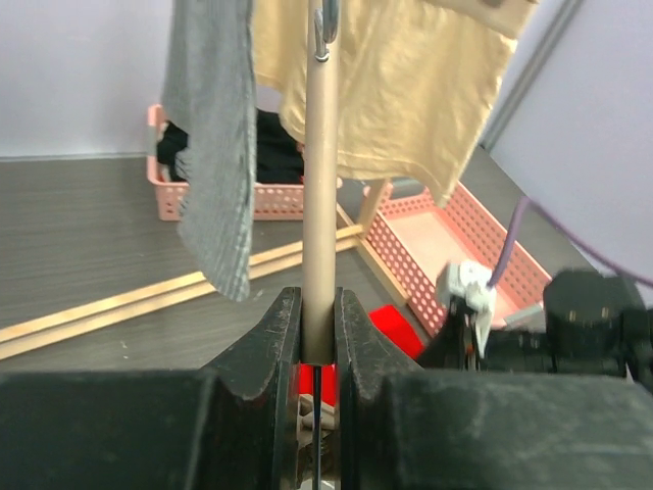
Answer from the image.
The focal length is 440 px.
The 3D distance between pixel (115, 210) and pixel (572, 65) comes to 93.9 cm.
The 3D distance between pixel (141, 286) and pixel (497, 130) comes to 92.1 cm.
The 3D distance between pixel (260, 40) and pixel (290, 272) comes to 32.4 cm.
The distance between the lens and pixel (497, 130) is 111.0 cm.
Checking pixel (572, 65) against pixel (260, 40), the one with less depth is pixel (260, 40).
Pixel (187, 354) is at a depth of 54.3 cm.
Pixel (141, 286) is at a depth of 59.2 cm.
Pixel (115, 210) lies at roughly 67.0 cm from the camera.
